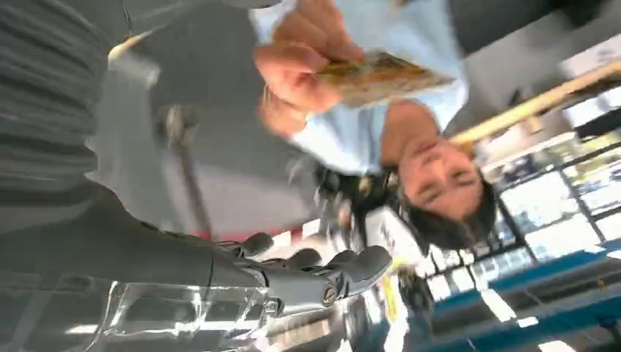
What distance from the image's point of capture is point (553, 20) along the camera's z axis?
199.5 centimetres

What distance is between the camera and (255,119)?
1.941m

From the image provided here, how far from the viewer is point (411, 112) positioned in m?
0.696

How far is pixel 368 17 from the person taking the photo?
703mm
